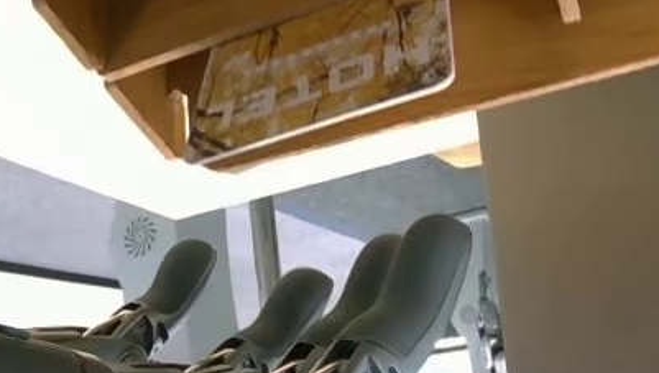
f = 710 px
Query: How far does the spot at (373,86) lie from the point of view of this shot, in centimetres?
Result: 12.4 centimetres
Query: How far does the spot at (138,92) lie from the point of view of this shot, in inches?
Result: 7.0 inches
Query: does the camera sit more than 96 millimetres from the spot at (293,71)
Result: Yes
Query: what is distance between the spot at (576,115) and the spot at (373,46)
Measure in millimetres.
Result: 196 millimetres
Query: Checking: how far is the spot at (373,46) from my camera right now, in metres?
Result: 0.133 metres
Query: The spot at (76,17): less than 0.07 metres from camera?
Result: No
